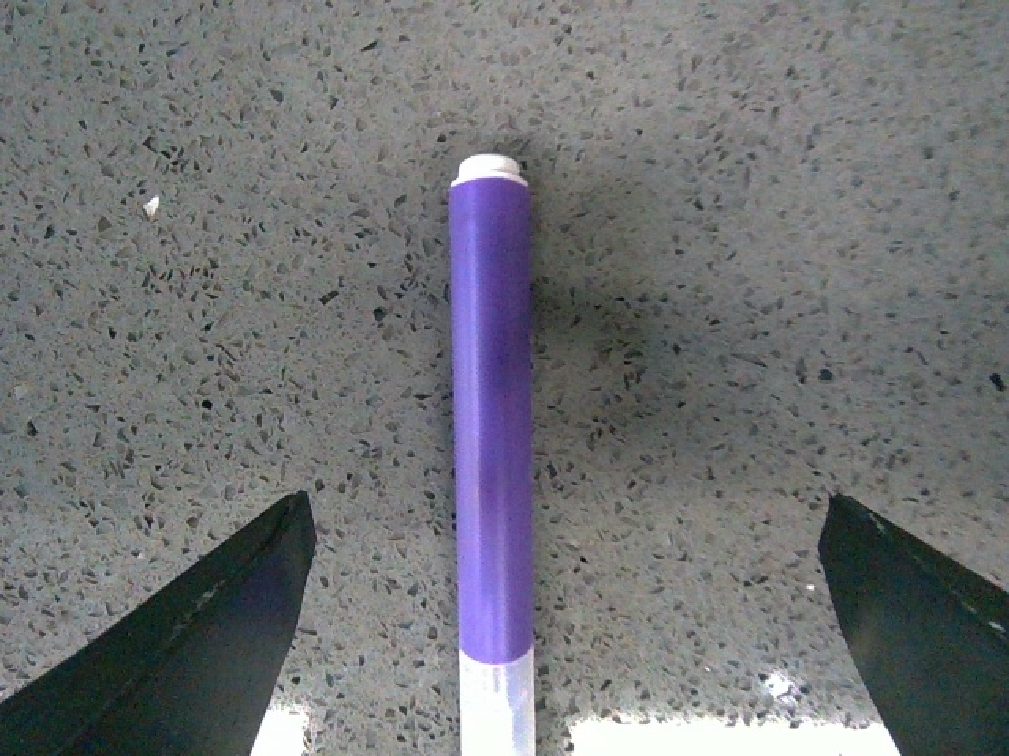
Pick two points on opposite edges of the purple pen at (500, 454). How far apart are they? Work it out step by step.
Actual size: about 1.4 cm
Edges: (456, 455), (530, 454)
Apparent size = sqrt((530 - 456)^2 + (455 - 454)^2) = 74 px
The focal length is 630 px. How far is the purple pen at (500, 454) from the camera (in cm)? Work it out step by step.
Depth = focal length * actual size / apparent size = 630 * 1.4 / 74 = 11.9 cm
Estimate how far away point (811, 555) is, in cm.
13.6
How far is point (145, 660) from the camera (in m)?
0.064
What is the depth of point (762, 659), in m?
0.136
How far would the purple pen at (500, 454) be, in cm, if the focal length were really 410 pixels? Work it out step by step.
Depth = focal length * actual size / apparent size = 410 * 1.4 / 74 = 7.8 cm
